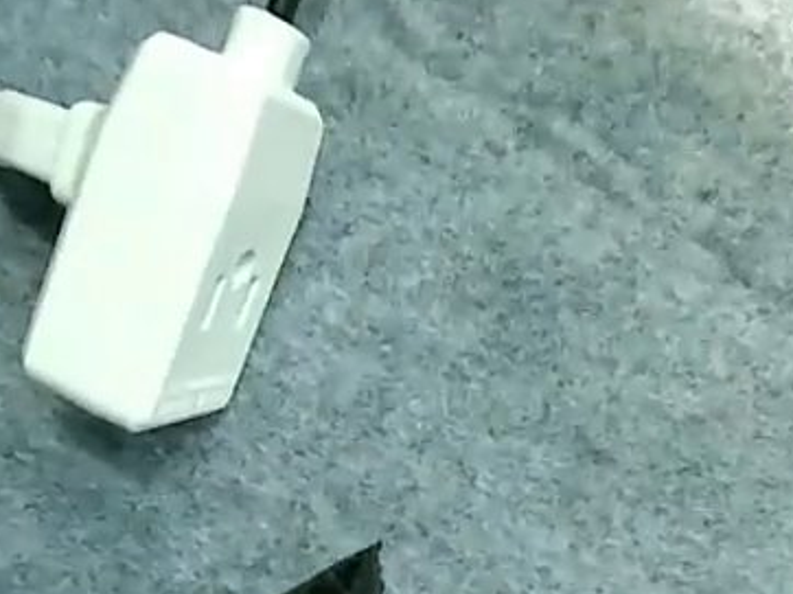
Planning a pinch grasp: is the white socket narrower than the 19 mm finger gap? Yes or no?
No.
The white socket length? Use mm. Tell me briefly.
56 mm end to end.
